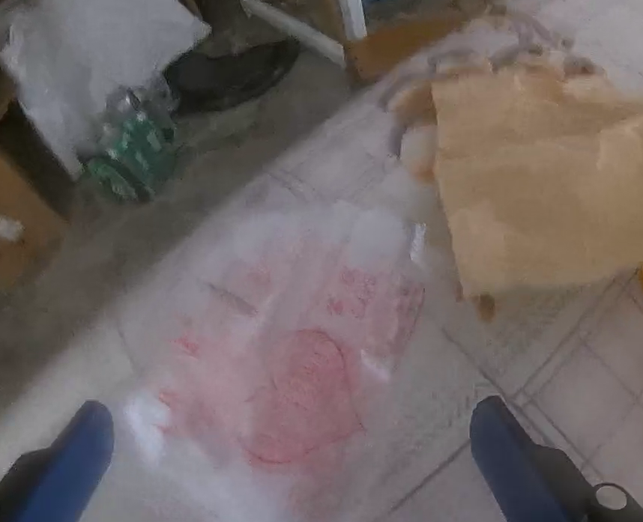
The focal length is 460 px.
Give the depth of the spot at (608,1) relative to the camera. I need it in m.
0.247 m

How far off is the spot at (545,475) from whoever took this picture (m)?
0.078 m

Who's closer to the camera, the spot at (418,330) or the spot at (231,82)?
the spot at (418,330)

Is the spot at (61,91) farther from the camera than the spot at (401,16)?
no

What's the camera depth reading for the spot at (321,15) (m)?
1.105 m

